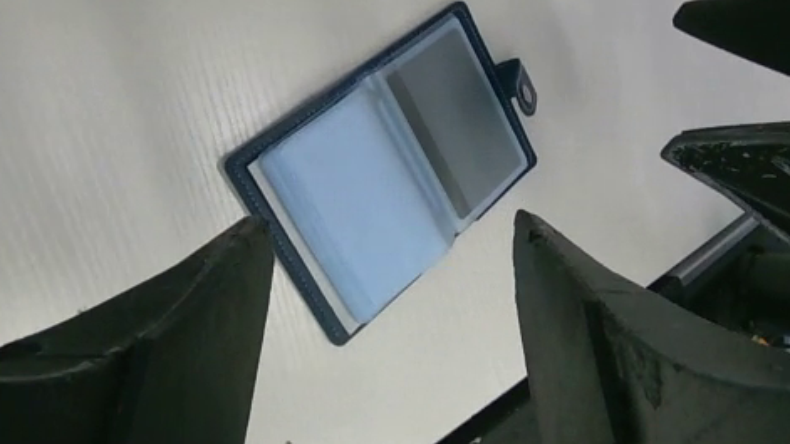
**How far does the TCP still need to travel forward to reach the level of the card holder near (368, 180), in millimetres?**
around 104 mm

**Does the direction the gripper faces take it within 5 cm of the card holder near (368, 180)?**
nope

